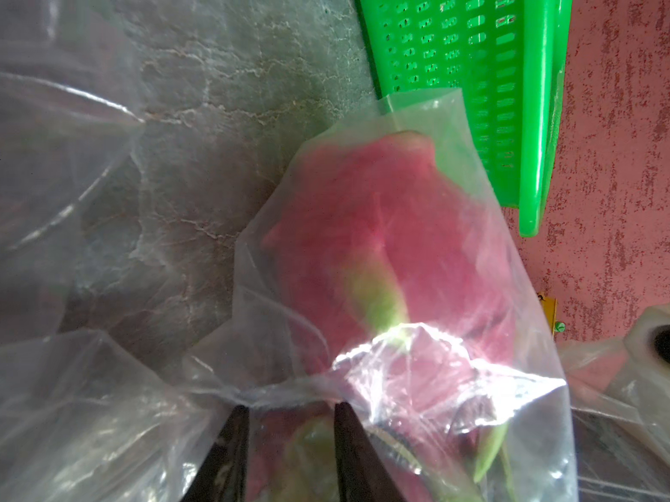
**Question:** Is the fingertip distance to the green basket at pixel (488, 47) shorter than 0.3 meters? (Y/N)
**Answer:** Y.

